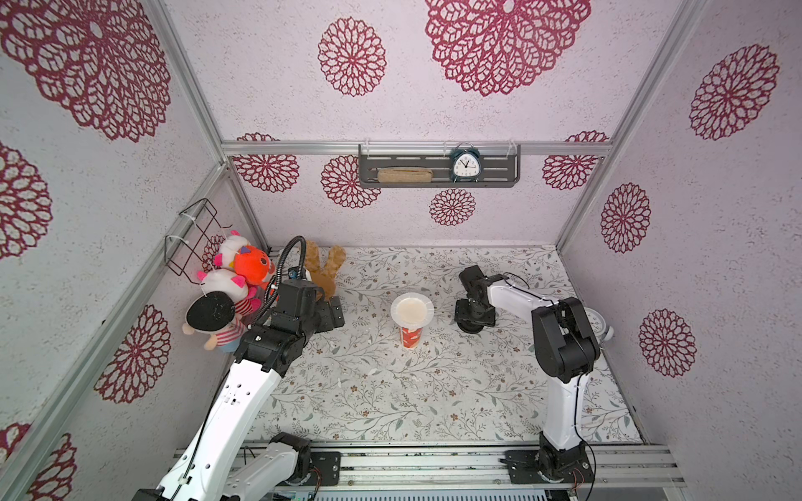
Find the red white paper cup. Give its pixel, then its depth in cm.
(411, 338), 89.9 cm
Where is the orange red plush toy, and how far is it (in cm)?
(249, 260), 88.8 cm
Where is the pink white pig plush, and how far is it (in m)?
(242, 295), 0.889 m
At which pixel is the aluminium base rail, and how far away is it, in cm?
(613, 466), 77.2 cm
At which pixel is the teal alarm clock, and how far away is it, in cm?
(465, 165), 91.4 cm
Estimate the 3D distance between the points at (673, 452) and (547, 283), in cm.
56.5
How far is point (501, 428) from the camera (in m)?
0.819
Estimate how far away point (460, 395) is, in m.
0.875
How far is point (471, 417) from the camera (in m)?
0.836
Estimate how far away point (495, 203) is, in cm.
113.9
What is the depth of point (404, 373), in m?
0.913
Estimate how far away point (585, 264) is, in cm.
115.0
